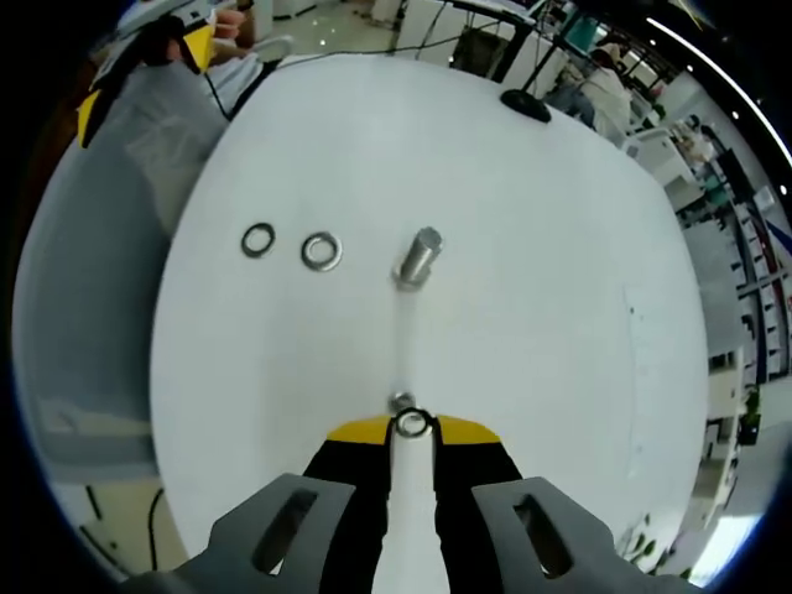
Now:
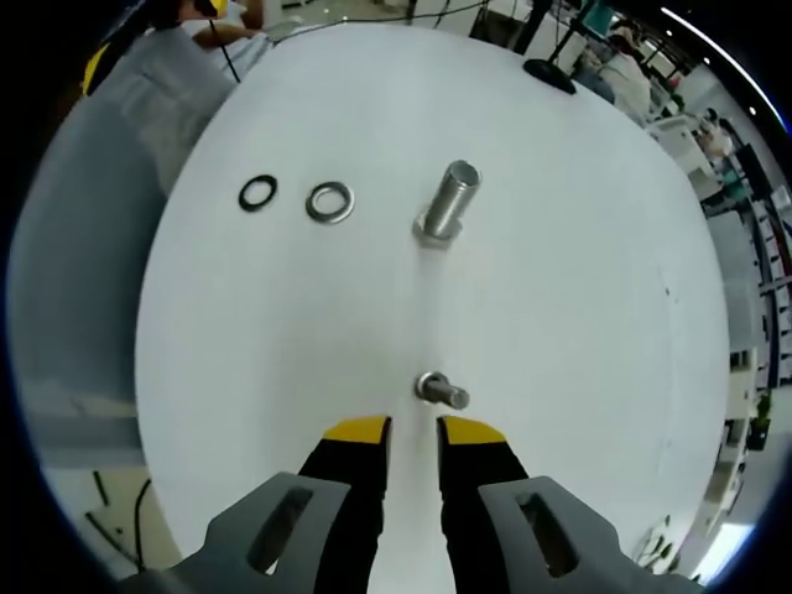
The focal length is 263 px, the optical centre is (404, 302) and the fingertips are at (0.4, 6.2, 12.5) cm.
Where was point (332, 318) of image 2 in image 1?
[325, 351]
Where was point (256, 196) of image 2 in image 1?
[256, 243]
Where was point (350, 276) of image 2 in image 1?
[340, 317]
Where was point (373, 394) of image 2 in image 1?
[358, 410]
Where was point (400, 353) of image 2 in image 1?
[379, 379]
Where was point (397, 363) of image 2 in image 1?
[376, 387]
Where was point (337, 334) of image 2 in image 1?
[328, 364]
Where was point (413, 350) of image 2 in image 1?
[391, 377]
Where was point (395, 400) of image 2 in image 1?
[376, 415]
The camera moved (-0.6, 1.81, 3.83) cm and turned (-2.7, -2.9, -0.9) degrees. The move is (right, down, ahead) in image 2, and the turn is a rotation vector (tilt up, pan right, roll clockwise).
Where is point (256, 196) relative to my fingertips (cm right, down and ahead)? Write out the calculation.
Match in image 1: (256, 243)
Lens distortion: too large to triangulate
Depth by eye ~ 17.1 cm
Right of the camera ~ -11.7 cm
Down from the camera ~ -8.4 cm
From the fingertips = (right, down, depth) - fingertips = (-11.7, -8.4, 17.1) - (0.4, 6.2, 12.5) = (-12.1, -14.6, 4.6) cm
Between the fingers? no
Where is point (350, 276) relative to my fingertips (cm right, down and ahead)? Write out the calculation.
Match in image 1: (340, 317)
Lens distortion: small
With the camera's turn undone = (340, 317) rotated by (2.7, 2.9, 0.9) degrees = (354, 304)
Disparity in y = 304 - 276 = 28 px
Pixels from centre = 304 - 302 = 2 px
Depth = (focal length * move down - pixels from centre * move ahead) / disparity = (263 * 1.81 - 2 * 3.83) / 28 = (476.03 - 7.66) / 28 = 468.37 / 28 = 16.7 cm
Right of the camera = (x - centre x) * depth / focal length = (350 - 404) * 16.7 / 263 = -3.4 cm
Down from the camera = (y - centre y) * depth / focal length = (276 - 302) * 16.7 / 263 = -1.7 cm
From the fingertips = (right, down, depth) - fingertips = (-3.4, -1.7, 16.7) - (0.4, 6.2, 12.5) = (-3.8, -7.9, 4.2) cm
Between the fingers? no
